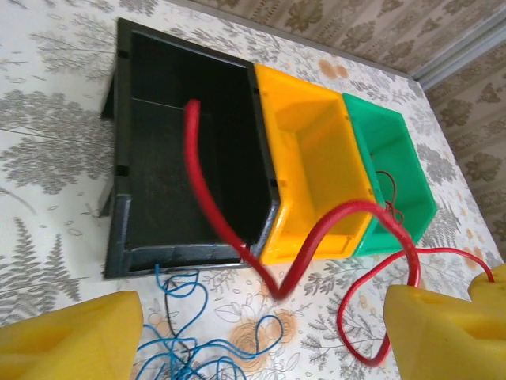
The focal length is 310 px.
(1) Please check if the fingers are aligned to the black plastic bin at (160, 227) within 5 cm. (Y/N)
Solution: N
(2) How far should you strafe to line up with the yellow plastic bin at (319, 166)? Roughly is fine.
Solution: right 7 cm
(3) Question for the scene: gripper goes 30 cm ahead in its facing direction — is the black plastic bin at (160, 227) still beyond it? (Y/N)
Solution: N
(4) The square green plastic bin at (383, 140) is on the left or the right of the end effector?
Solution: right
(5) How far to go forward till I'm level with the yellow plastic bin at (319, 166)? Roughly is fine.
Solution: about 27 cm
